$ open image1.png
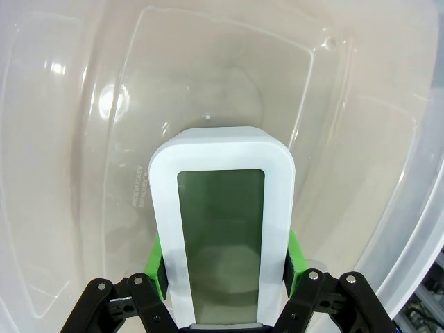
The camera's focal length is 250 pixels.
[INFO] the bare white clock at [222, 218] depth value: 11 centimeters.
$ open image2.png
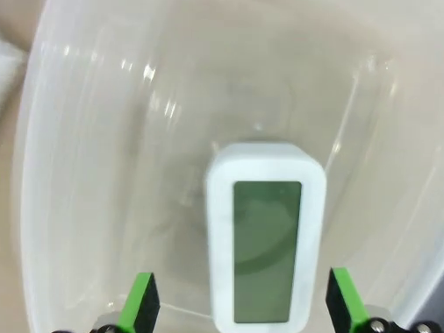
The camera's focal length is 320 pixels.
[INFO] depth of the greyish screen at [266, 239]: 19 centimeters.
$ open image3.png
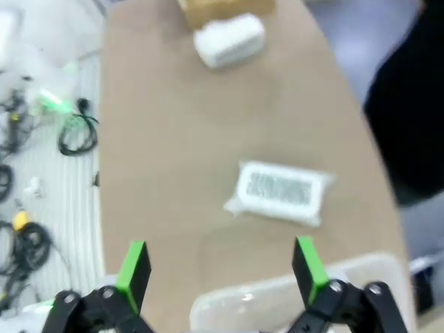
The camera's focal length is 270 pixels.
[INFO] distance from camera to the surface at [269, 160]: 52 centimeters.
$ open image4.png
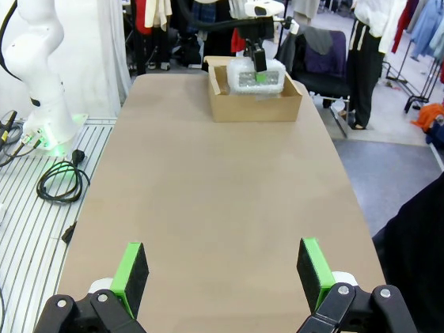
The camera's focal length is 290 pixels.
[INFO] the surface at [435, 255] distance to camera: 45 centimeters.
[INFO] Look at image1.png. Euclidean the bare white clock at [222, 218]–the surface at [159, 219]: 3 centimeters.
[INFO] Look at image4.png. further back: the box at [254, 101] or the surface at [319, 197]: The box at [254, 101].
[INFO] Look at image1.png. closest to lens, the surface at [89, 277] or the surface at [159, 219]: The surface at [159, 219].
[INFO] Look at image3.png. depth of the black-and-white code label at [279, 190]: 44 centimeters.
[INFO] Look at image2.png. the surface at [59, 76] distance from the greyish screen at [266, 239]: 19 centimeters.
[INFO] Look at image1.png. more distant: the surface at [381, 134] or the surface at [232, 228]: The surface at [381, 134].
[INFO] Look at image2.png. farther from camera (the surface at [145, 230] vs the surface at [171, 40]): The surface at [145, 230].
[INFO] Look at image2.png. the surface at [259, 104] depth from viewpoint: 21 centimeters.
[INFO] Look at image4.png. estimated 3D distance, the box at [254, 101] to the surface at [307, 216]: 34 centimeters.
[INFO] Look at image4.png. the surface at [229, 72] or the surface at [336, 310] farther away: The surface at [229, 72].
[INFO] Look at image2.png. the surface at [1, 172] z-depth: 24 centimeters.
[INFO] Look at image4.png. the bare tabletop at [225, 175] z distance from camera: 64 centimeters.
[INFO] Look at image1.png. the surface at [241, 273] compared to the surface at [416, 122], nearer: The surface at [241, 273].
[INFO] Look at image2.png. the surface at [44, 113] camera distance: 22 centimeters.
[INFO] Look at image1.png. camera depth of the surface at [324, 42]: 14 centimeters.
